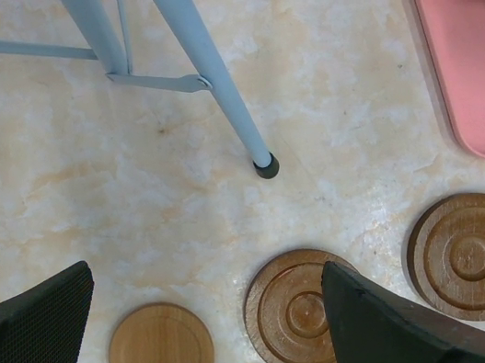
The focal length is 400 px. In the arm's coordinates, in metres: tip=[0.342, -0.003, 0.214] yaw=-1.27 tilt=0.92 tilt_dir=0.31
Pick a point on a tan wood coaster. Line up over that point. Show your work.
Tan wood coaster: pixel (284, 319)
Where the gripper would land: (209, 253)
Offset right in the image: about 0.063 m
Offset up in the image: about -0.055 m
Image right, in the arm's axes = (cos(yaw), sin(yaw)) = (cos(-1.27), sin(-1.27)) = (0.296, -0.955)
Image up, in the arm's axes = (-sin(yaw), cos(yaw)) = (0.955, 0.296)
Move = offset right * image right + offset up * image up = 0.063 * (0.296, -0.955) + (-0.055) * (0.955, 0.296) = (-0.034, -0.076) m
Target = tip + move = (0.342, -0.003) + (-0.034, -0.076) = (0.308, -0.079) m
Distance to move = sqrt((-0.034)^2 + (-0.076)^2) = 0.083 m
Lined up before the move (within 0.02 m)? 0.083 >= 0.02, so no
